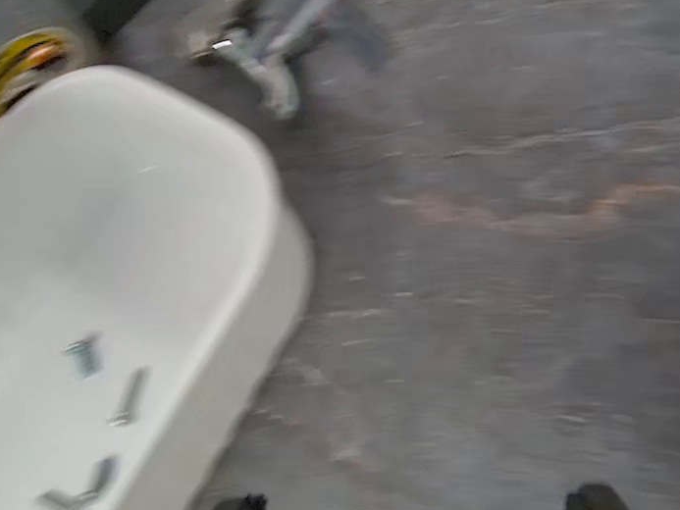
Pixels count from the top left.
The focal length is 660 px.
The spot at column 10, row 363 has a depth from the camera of 35.4 centimetres.
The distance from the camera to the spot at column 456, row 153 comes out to 30.2 centimetres.
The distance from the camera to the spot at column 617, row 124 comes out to 27.7 centimetres.
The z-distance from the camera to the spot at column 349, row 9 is 35.6 centimetres.
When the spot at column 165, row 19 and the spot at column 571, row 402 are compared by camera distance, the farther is the spot at column 165, row 19.
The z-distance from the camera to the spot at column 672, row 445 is 23.0 centimetres.
